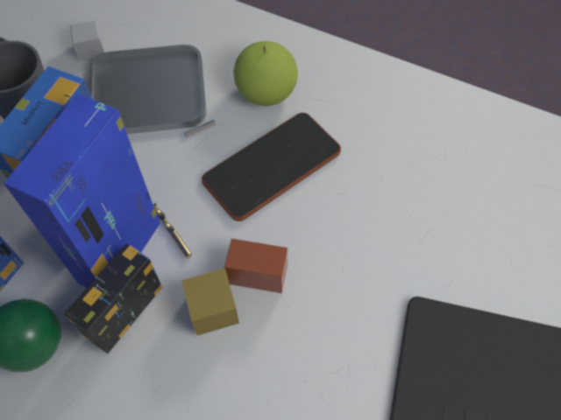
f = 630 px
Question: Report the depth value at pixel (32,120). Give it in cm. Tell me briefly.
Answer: That's 52.4 centimeters.

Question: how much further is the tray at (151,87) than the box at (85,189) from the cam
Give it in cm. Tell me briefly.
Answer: Approximately 25.7 centimeters.

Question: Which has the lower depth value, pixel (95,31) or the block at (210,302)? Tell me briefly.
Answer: The block at (210,302) is nearer the lens.

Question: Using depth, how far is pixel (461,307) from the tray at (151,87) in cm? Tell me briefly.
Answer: It's about 43.8 centimeters.

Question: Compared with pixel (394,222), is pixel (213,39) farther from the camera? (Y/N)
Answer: Y.

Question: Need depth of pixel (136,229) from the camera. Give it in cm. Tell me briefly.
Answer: 61.8 centimeters.

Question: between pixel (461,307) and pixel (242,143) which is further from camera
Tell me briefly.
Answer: My answer is pixel (242,143).

